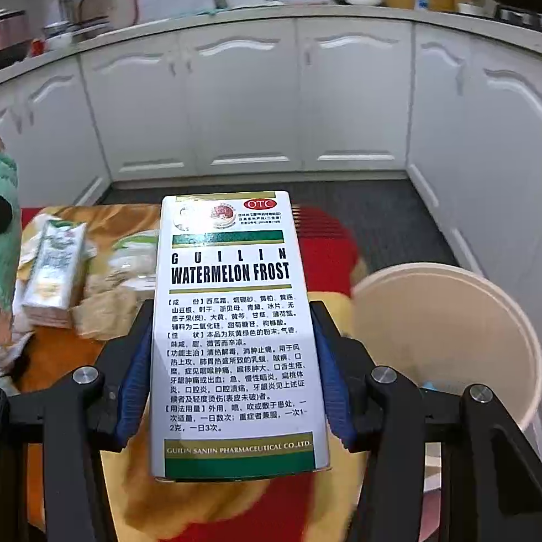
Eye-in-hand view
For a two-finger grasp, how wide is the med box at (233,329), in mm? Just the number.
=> 50
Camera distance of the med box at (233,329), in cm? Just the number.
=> 10.2
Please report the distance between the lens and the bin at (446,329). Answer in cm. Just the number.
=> 40.0
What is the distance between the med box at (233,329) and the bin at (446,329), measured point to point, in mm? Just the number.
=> 448
